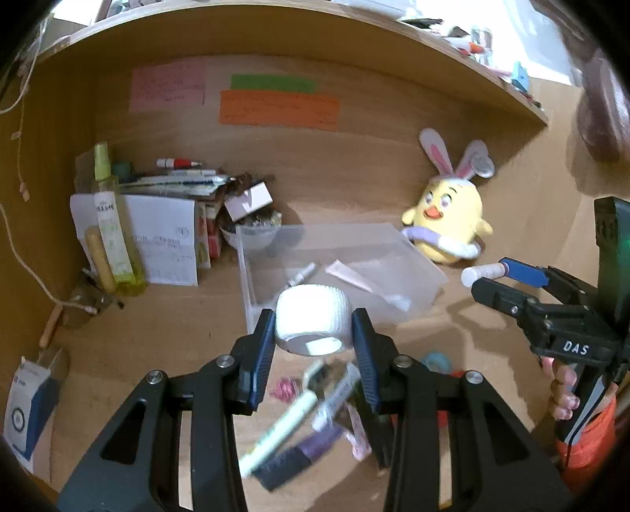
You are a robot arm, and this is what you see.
**Question:** Could you estimate how far the green spray bottle at pixel 112,229 is from the camera?
**Answer:** 0.224 metres.

**Question:** Camera-to-white bandage roll at pixel 313,321 range?
**Answer:** 0.103 metres.

**Question:** Find the real distance, not the image one, between the purple bottle at pixel 311,449 and the green spray bottle at pixel 112,229.
**Answer:** 0.323 metres.

**Question:** Is the camera closer to the surface at 499,298 than to the purple bottle at pixel 311,449? True or false?
**Answer:** True.

